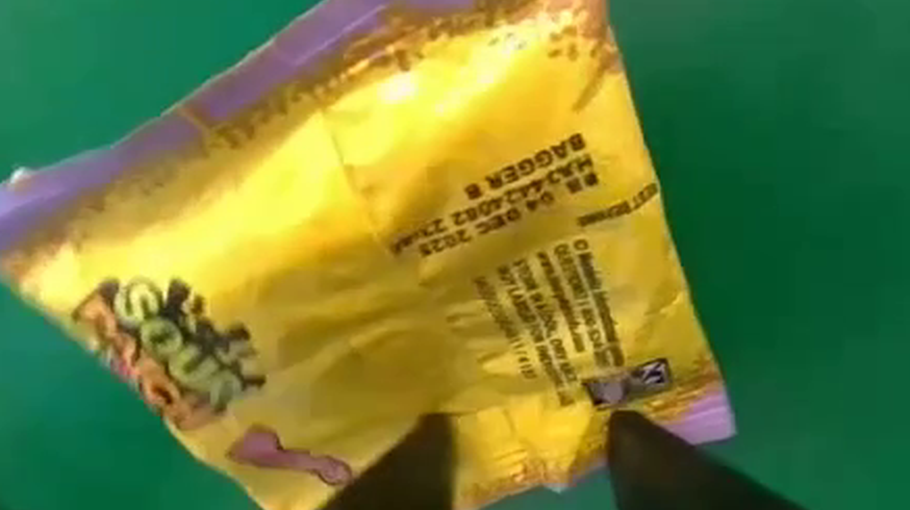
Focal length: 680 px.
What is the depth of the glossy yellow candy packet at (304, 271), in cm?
9.0
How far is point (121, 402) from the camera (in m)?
0.107
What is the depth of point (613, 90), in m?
0.075
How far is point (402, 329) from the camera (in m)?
0.091
